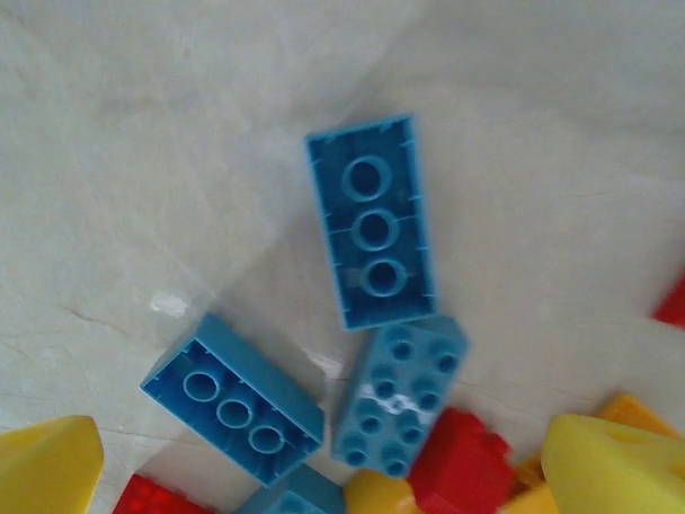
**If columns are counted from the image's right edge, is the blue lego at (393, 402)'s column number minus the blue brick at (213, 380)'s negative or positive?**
Negative

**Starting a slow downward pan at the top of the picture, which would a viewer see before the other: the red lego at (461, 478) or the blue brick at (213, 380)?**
The blue brick

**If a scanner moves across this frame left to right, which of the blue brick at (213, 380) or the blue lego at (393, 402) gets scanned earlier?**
The blue brick

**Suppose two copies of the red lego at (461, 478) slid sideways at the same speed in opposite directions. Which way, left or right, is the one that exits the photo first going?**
Right

